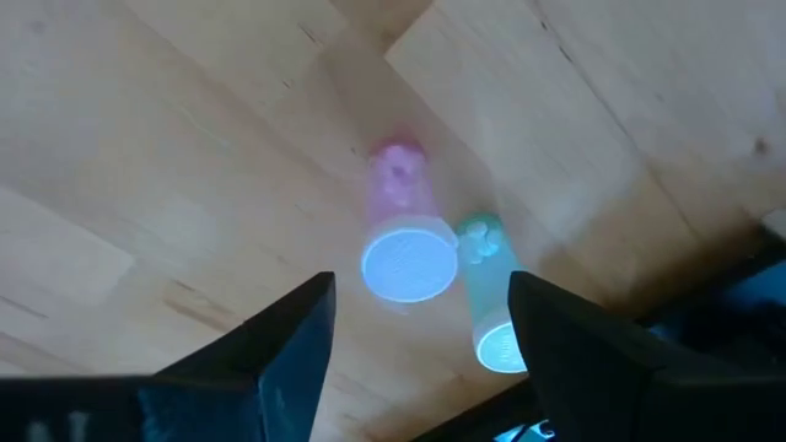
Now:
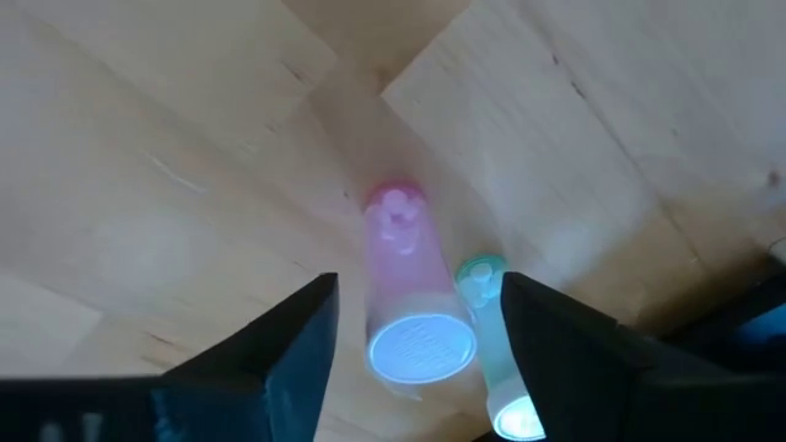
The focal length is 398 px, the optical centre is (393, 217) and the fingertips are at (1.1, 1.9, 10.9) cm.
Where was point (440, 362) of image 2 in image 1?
[427, 281]
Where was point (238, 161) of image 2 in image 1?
[257, 115]
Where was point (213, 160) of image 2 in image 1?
[234, 113]
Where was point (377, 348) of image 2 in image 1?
[368, 263]
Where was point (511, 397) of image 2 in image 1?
[494, 325]
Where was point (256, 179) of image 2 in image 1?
[271, 132]
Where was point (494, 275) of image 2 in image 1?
[489, 234]
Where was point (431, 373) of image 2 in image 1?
[419, 293]
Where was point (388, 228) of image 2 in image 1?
[390, 183]
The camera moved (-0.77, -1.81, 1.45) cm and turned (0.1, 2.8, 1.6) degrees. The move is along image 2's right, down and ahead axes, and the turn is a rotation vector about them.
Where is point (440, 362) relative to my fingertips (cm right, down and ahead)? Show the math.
Match in image 1: (427, 281)
Lens distortion: small
Corrected for the turn = (427, 281) rotated by (-0.1, -2.8, -1.6) degrees = (409, 281)
Parallax in y = 281 - 362 = -81 px
Pixels from centre = 281 - 217 = 64 px
Depth = (focal length * move down - pixels from centre * move ahead) / parallax = (398 * (-1.81) - 64 * 1.45) / (-81) = (-720.38 - 92.8) / (-81) = -813.18 / (-81) = 10.0 cm
Right of the camera = (x - centre x) * depth / focal length = (440 - 393) * 10.0 / 398 = 1.2 cm
Down from the camera = (y - centre y) * depth / focal length = (362 - 217) * 10.0 / 398 = 3.6 cm
Offset = (right, down, depth) - fingertips = (1.2, 3.6, 10.0) - (1.1, 1.9, 10.9) = (0.1, 1.7, -0.9) cm
Between the fingers? maybe
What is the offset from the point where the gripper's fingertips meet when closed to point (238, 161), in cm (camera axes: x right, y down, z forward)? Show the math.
Match in image 1: (257, 115)
Lens distortion: small
Corrected for the turn = (257, 115) rotated by (-0.1, -2.8, -1.6) degrees = (232, 118)
Parallax in y = 118 - 161 = -43 px
Pixels from centre = 118 - 217 = -99 px
Depth = (focal length * move down - pixels from centre * move ahead) / parallax = (398 * (-1.81) - (-99) * 1.45) / (-43) = (-720.38 - (-143.55)) / (-43) = -576.83 / (-43) = 13.4 cm
Right of the camera = (x - centre x) * depth / focal length = (238 - 393) * 13.4 / 398 = -5.2 cm
Down from the camera = (y - centre y) * depth / focal length = (161 - 217) * 13.4 / 398 = -1.9 cm
Offset = (right, down, depth) - fingertips = (-5.2, -1.9, 13.4) - (1.1, 1.9, 10.9) = (-6.3, -3.8, 2.5) cm
Between the fingers? no
